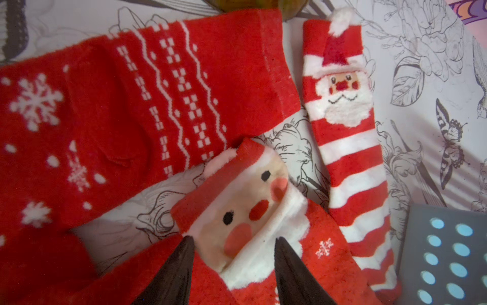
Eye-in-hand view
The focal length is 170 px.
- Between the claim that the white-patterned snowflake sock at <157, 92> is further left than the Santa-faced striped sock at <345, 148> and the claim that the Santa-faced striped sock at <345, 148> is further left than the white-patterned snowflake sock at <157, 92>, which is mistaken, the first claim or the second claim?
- The second claim
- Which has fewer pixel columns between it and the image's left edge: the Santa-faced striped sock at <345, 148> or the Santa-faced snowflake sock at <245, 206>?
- The Santa-faced snowflake sock
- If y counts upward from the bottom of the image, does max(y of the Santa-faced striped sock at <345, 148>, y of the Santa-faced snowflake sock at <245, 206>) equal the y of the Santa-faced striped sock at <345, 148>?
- Yes
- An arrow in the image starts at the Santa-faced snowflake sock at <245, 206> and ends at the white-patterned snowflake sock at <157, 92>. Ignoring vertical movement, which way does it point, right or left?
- Left
